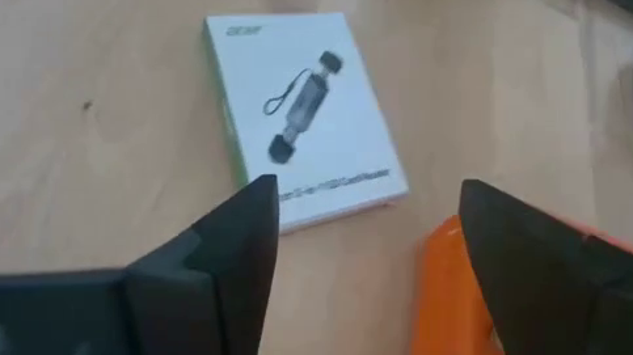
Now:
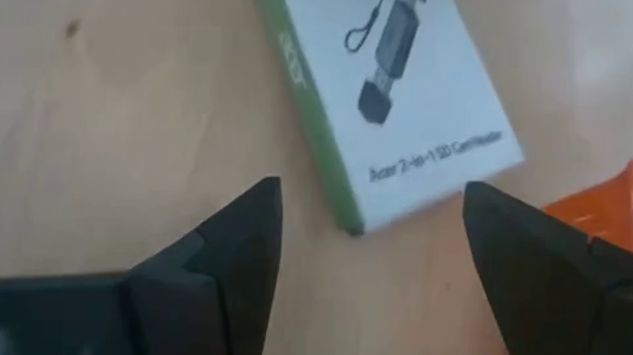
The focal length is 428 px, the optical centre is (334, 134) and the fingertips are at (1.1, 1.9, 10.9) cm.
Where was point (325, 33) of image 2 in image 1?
[250, 101]
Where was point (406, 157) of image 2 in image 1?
[301, 187]
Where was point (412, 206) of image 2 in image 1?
[302, 223]
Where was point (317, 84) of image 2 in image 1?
[240, 136]
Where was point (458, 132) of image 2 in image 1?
[348, 170]
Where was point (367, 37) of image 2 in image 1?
[282, 103]
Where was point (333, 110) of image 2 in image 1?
[248, 155]
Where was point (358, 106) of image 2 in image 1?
[268, 152]
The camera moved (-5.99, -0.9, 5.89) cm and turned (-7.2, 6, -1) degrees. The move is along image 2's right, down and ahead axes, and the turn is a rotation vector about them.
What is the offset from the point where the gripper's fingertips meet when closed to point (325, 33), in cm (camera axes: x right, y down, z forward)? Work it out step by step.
Same point in image 1: (250, 101)
Lens distortion: small
With the camera's turn undone = (250, 101) rotated by (7.2, -6, 1) degrees = (201, 42)
Disparity in x = 201 - 325 = -124 px
Pixels from centre = 201 - 334 = -133 px
Depth = (focal length * move right - pixels from centre * move ahead) / disparity = (428 * (-5.99) - (-133) * 5.89) / (-124) = (-2563.72 - (-783.37)) / (-124) = -1780.35 / (-124) = 14.4 cm
Right of the camera = (x - centre x) * depth / focal length = (325 - 334) * 14.4 / 428 = -0.3 cm
Down from the camera = (y - centre y) * depth / focal length = (33 - 134) * 14.4 / 428 = -3.4 cm
Offset = (right, down, depth) - fingertips = (-0.3, -3.4, 14.4) - (1.1, 1.9, 10.9) = (-1.4, -5.3, 3.5) cm
Between the fingers? no
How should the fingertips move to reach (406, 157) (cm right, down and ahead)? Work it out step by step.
Same point in image 1: (301, 187)
Lens distortion: small
With the camera's turn undone = (301, 187) rotated by (7.2, -6, 1) degrees = (255, 132)
Disparity in x = 255 - 406 = -151 px
Pixels from centre = 255 - 334 = -79 px
Depth = (focal length * move right - pixels from centre * move ahead) / disparity = (428 * (-5.99) - (-79) * 5.89) / (-151) = (-2563.72 - (-465.31)) / (-151) = -2098.41 / (-151) = 13.9 cm
Right of the camera = (x - centre x) * depth / focal length = (406 - 334) * 13.9 / 428 = 2.3 cm
Down from the camera = (y - centre y) * depth / focal length = (157 - 134) * 13.9 / 428 = 0.7 cm
Offset = (right, down, depth) - fingertips = (2.3, 0.7, 13.9) - (1.1, 1.9, 10.9) = (1.2, -1.2, 3.0) cm
Between the fingers? no
